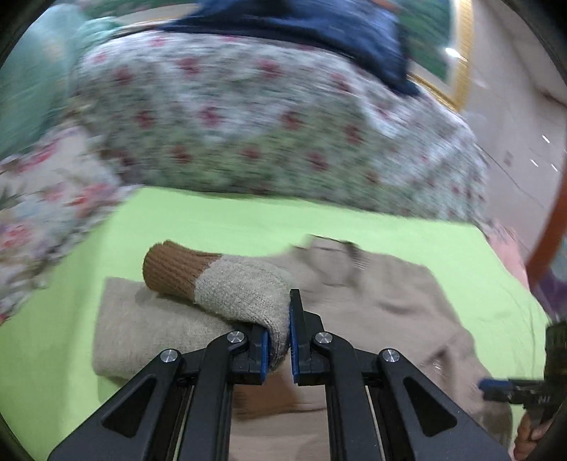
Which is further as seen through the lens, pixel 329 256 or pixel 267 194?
pixel 267 194

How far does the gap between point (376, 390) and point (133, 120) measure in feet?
1.69

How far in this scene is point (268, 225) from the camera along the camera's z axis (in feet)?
1.31

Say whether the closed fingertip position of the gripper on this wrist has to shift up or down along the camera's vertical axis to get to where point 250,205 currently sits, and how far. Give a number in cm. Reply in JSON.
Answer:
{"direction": "up", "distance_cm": 10.0}

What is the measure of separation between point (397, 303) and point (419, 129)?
0.49 m

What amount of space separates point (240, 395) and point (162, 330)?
4.46 inches

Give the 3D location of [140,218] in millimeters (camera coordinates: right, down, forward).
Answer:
(-244, -34, 330)

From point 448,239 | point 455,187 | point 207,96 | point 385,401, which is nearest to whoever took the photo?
point 385,401

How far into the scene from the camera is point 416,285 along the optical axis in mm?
357

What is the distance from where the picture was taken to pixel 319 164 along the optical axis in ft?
1.49

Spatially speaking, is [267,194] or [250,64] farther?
[267,194]

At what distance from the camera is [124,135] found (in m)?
0.34

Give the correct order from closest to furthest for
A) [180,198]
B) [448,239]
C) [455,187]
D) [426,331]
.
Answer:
[426,331] → [180,198] → [448,239] → [455,187]

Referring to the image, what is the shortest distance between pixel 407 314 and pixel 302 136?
1.269ft

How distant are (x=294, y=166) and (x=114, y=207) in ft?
1.25

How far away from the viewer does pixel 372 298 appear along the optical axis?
31.2 cm

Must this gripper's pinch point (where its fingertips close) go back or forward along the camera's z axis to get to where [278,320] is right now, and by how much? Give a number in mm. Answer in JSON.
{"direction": "back", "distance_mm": 40}

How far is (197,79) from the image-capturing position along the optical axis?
303 millimetres

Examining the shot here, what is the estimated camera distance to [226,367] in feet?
0.20

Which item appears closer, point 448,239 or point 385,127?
point 385,127

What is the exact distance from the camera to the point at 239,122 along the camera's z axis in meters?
0.36

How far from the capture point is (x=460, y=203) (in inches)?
24.62

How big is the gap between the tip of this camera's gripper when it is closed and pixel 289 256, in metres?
0.20

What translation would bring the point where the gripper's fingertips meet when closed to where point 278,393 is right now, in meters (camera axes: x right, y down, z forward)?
(-0.001, 0.123, 0.051)

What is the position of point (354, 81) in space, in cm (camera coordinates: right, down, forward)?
(16.3, -33.7, 36.4)

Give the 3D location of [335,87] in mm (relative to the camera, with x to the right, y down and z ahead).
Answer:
(113, -303, 354)

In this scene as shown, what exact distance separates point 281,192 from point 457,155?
0.66 m
